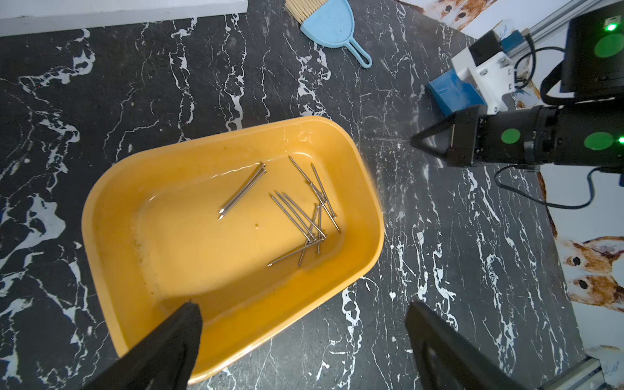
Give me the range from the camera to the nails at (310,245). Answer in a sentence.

It's 26.2 cm away.

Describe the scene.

A yellow-orange bin holding several thin metal pieces that look like nails or screws sits on a black surface with white marble-like veins. A light blue dustpan lies near the top, and a black robot arm with green lights reaches in from the right. Dark, blurry gripper fingers show at the bottom edge.

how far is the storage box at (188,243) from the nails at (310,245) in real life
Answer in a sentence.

They're about 13.1 cm apart.

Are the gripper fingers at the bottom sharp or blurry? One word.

Blurry

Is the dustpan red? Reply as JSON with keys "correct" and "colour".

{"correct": false, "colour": "light blue"}

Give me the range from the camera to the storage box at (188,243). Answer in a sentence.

The camera is 22.0 cm from the storage box at (188,243).

